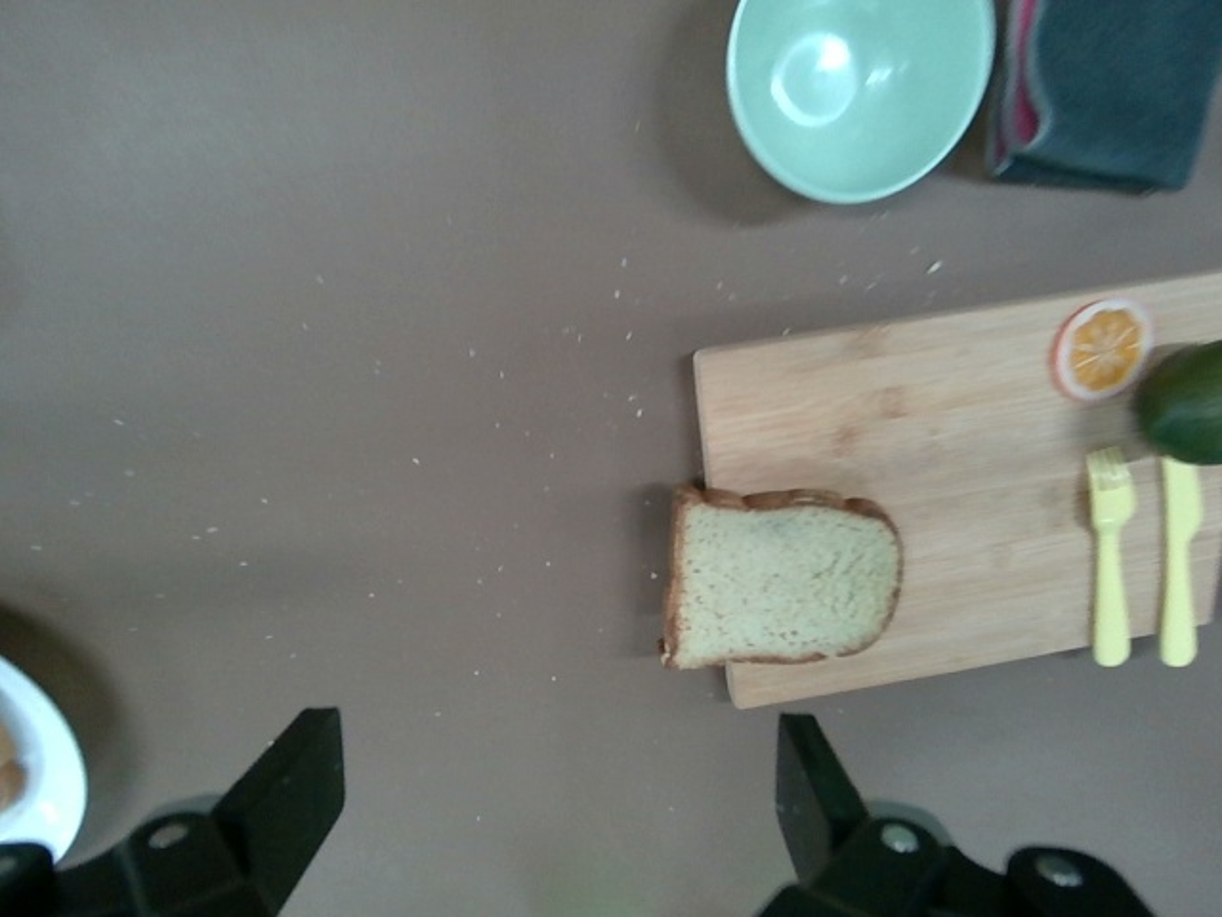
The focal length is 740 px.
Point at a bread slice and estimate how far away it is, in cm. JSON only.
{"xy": [783, 574], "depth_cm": 43.8}
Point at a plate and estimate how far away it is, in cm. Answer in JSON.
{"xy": [48, 812], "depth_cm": 45.4}
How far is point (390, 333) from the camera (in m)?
0.405
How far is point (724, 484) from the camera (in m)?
0.438
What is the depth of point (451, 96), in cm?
37.0
